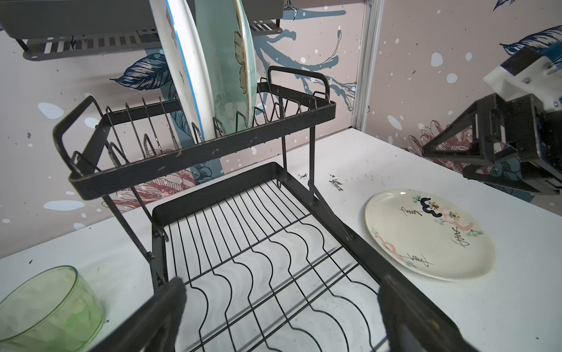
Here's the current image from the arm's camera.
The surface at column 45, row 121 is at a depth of 39.4 cm.
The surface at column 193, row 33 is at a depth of 15.1 cm.
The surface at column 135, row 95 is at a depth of 44.9 cm.
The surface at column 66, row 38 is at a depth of 27.1 cm.
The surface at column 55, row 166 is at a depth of 42.8 cm.
